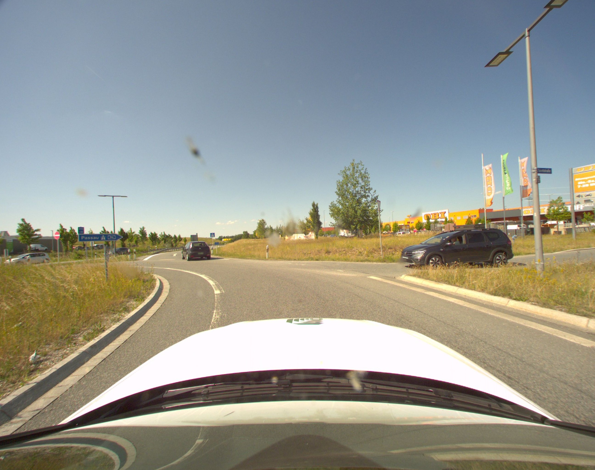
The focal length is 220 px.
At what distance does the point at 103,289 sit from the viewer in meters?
5.23

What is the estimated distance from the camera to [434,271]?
666 centimetres

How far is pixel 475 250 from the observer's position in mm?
9333

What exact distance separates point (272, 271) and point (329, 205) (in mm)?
23624

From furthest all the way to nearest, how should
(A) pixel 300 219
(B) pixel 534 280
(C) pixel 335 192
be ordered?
(A) pixel 300 219, (C) pixel 335 192, (B) pixel 534 280

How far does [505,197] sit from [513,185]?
1559 mm

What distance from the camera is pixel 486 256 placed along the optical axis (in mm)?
9389

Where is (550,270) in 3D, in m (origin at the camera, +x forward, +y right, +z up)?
(5.95, 6.65, -0.98)

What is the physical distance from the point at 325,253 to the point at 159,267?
36.1ft

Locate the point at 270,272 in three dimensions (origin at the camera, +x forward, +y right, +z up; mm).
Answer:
(9238, -1297, -1613)

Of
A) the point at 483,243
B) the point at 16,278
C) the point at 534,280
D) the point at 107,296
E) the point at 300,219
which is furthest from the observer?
the point at 300,219

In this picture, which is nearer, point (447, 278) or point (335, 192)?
point (447, 278)

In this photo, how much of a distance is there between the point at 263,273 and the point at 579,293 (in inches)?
336

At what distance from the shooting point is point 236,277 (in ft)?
27.1

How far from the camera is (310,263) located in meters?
12.0

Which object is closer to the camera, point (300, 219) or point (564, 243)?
point (564, 243)

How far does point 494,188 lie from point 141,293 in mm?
29865

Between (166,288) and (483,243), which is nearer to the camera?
(166,288)

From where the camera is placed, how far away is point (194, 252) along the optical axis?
1619 cm

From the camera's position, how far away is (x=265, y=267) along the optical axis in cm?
1109

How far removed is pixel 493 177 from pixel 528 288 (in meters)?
24.4

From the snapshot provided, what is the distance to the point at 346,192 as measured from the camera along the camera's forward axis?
100ft

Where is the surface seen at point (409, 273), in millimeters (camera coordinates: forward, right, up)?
(7481, 3617, -1331)
